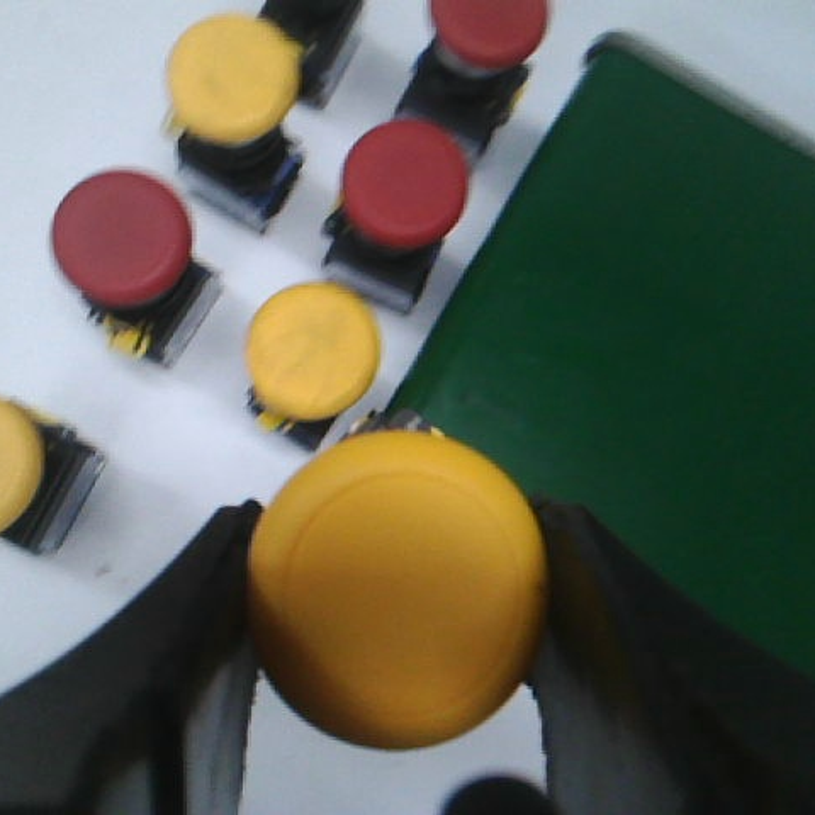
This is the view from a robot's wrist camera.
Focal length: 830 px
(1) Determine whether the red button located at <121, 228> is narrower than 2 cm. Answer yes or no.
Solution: No
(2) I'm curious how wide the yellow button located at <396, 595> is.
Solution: 3.8 cm
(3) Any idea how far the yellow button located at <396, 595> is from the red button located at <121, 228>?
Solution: 16.3 cm
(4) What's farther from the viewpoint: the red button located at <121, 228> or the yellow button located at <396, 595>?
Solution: The red button
